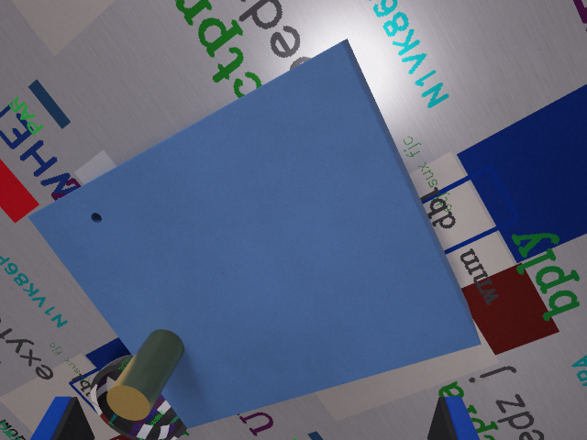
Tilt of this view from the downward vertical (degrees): 25°
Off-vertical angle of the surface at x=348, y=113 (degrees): 90°
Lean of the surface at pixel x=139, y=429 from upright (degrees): 12°
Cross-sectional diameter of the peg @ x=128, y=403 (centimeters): 2 centimetres
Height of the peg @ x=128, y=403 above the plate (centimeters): 4 centimetres
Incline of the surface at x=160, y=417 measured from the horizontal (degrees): 0°
